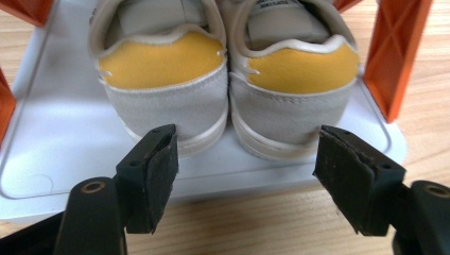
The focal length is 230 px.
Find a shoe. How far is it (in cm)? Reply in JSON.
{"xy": [158, 38], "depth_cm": 8.0}
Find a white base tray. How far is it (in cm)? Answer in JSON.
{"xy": [68, 142], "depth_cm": 13.2}
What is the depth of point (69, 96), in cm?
14.7
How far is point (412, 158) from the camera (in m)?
0.152
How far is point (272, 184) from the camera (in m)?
0.128
